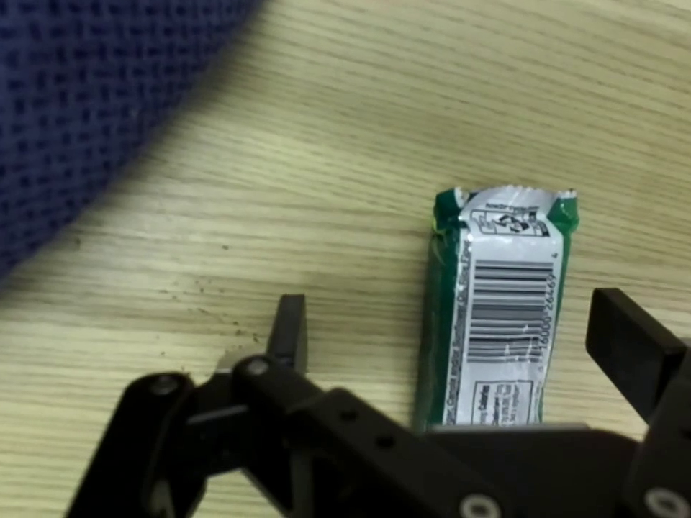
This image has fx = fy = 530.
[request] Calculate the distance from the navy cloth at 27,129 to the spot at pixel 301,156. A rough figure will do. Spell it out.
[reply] Eighty-one millimetres.
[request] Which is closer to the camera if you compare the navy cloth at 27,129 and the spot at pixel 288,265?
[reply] The navy cloth at 27,129.
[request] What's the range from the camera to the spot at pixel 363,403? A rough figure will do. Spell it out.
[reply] Ninety-two millimetres.
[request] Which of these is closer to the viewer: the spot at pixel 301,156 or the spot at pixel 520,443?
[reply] The spot at pixel 520,443.
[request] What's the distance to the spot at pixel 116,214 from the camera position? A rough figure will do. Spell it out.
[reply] One hundred fifty-eight millimetres.
